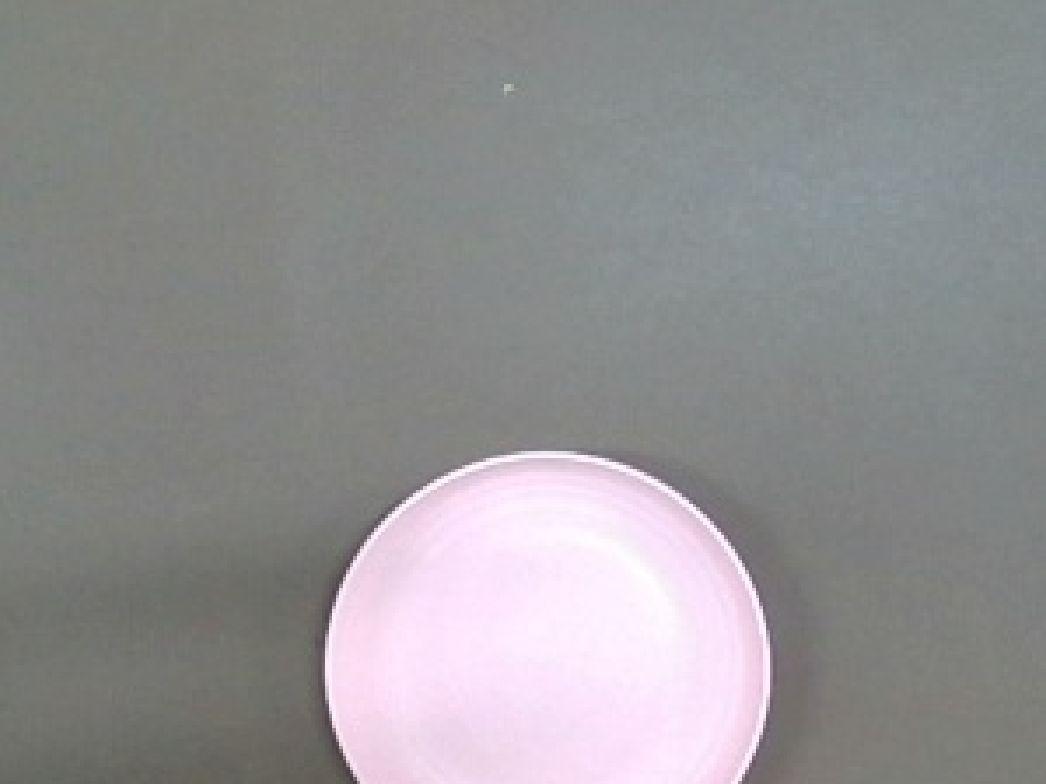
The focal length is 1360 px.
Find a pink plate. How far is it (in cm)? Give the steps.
Location: (543, 659)
Edge pixels: (327, 668), (767, 668)
Span in pixels = 767 - 327 = 440 px
Real span ≈ 19.6 cm
Depth = focal length * real span / span in pixels = 1360 * 19.6 / 440 = 60.6 cm
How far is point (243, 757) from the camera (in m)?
0.636
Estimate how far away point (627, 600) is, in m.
0.610
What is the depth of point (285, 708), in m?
0.632
